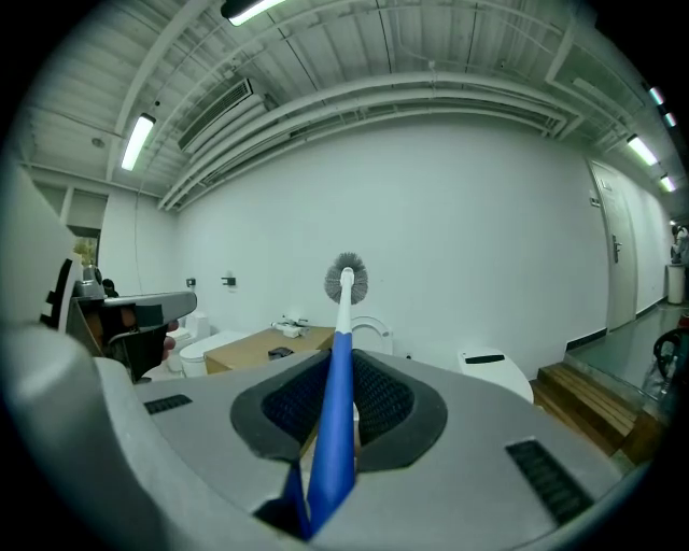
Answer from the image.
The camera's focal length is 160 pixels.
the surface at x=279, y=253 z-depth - 148.1 centimetres
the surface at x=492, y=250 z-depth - 92.0 centimetres
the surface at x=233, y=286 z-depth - 170.8 centimetres
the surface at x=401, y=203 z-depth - 114.7 centimetres
